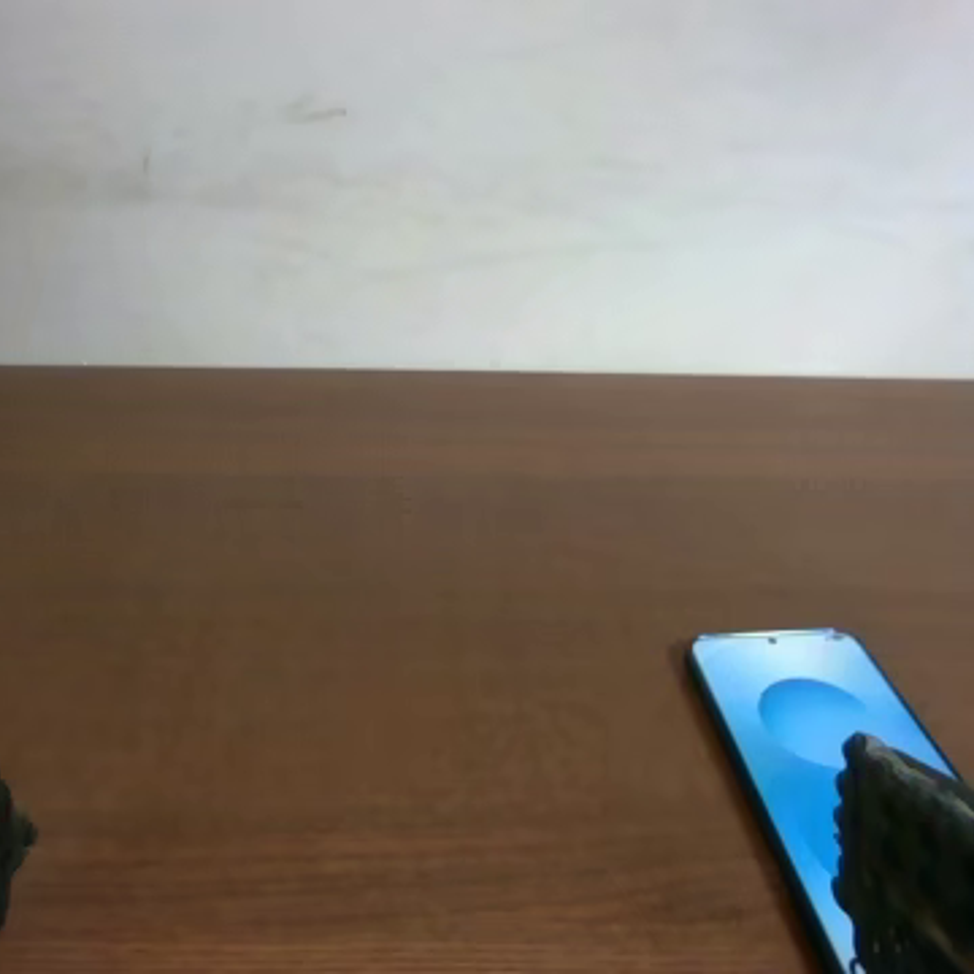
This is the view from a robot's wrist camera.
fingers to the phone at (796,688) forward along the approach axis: 205 mm
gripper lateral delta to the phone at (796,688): right: 143 mm
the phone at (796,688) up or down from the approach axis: down
